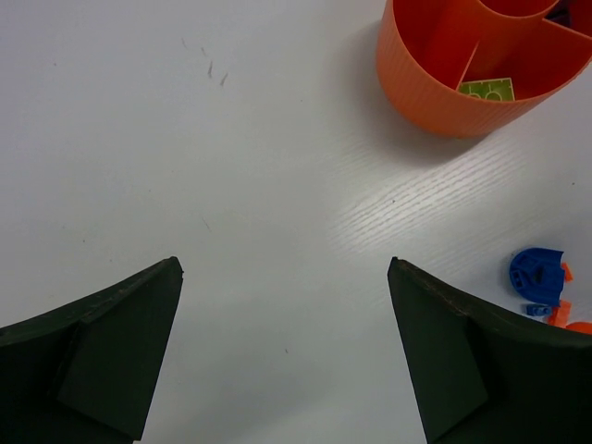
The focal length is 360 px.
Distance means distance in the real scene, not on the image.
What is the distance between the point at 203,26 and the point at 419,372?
369 mm

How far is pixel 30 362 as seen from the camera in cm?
6.7

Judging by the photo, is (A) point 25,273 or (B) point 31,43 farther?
(B) point 31,43

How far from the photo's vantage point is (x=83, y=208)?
1.117 ft

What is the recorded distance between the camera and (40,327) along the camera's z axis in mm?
79

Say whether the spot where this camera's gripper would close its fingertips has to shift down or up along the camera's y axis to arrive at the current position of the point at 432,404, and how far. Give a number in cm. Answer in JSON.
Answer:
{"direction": "down", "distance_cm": 3.4}

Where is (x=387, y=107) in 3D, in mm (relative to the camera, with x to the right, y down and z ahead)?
(82, -108, 340)

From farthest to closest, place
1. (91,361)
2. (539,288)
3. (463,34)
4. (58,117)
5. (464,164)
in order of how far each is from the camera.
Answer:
(58,117) → (464,164) → (539,288) → (463,34) → (91,361)

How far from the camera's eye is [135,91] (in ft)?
1.16

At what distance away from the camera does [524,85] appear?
0.950 feet

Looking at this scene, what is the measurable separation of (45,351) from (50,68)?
15.48 inches

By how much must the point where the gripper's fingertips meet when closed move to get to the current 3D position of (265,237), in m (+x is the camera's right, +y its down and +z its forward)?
(-0.025, -0.005, 0.181)

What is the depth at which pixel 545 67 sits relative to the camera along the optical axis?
27.0 centimetres

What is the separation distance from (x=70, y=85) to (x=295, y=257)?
0.28 meters

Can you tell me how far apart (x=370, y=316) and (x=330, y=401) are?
3.16 inches

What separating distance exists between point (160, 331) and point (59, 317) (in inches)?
1.80

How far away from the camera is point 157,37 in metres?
0.36

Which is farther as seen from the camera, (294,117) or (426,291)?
(294,117)

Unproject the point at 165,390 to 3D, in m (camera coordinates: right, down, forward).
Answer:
(-0.119, 0.149, 0.317)

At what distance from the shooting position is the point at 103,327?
0.09 metres

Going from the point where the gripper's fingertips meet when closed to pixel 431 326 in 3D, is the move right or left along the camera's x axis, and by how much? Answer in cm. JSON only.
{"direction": "right", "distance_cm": 4.4}

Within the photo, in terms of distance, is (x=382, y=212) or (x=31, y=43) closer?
(x=382, y=212)

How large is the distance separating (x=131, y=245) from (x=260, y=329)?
14.2cm

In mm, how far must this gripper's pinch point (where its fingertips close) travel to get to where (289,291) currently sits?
179

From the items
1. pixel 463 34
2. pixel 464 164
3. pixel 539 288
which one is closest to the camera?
pixel 463 34

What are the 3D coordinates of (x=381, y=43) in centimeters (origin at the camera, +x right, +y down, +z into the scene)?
(6.5, -14.2, 28.6)

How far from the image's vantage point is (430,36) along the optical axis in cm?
30.0
